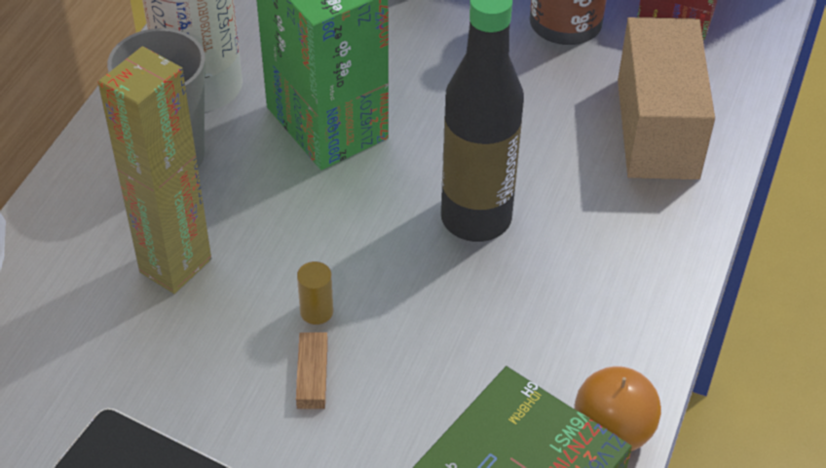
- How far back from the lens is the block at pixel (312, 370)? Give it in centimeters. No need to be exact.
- Its depth is about 105cm.
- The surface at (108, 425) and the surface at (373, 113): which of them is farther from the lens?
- The surface at (373, 113), I'd say.
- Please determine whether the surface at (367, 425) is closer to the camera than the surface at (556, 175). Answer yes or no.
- yes
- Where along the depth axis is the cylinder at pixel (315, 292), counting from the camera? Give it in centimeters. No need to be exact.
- Approximately 107cm.
